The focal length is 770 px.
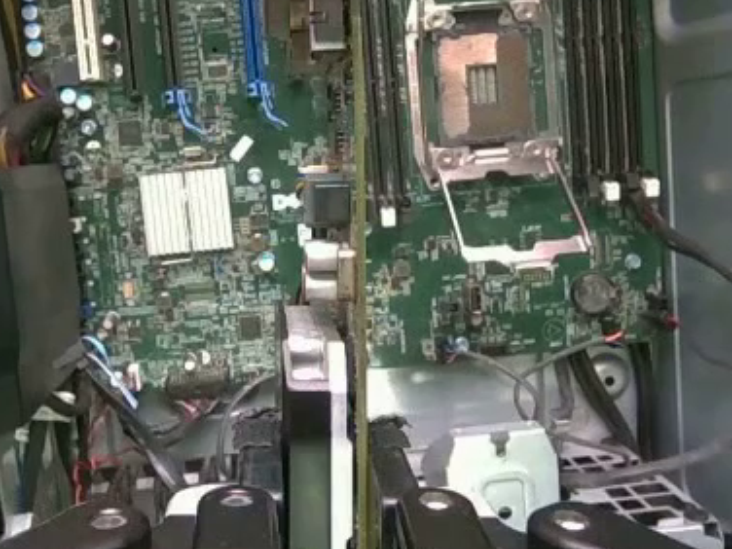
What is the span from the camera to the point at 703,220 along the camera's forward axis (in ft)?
1.283

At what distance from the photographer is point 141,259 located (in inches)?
15.25

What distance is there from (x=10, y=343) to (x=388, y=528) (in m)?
0.200

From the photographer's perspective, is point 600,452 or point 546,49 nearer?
point 546,49

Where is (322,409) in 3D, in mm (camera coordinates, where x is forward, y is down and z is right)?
(134, 23, -8)

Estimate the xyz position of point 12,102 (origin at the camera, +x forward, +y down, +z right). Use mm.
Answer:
(358, -85, -175)

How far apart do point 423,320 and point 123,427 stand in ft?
0.546

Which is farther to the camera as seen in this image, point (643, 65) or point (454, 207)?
point (643, 65)

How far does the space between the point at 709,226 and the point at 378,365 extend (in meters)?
0.175

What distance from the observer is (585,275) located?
1.376 ft

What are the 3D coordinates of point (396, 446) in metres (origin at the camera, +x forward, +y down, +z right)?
(0.145, 0.031, 0.005)

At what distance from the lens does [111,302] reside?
0.389 m

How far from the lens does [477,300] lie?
0.405m

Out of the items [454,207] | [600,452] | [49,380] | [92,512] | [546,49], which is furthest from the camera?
[600,452]

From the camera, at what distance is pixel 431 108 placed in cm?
39.6

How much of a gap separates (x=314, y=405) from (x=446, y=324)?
0.942ft

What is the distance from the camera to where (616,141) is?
41.1 cm

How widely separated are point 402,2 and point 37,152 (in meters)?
0.194

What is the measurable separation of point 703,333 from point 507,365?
0.317 ft

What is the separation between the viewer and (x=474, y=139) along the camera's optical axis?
400mm

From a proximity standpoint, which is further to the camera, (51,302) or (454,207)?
(454,207)

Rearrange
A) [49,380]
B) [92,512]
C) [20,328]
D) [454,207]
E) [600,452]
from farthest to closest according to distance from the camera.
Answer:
[600,452]
[454,207]
[49,380]
[20,328]
[92,512]

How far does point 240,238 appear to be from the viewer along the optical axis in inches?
15.46
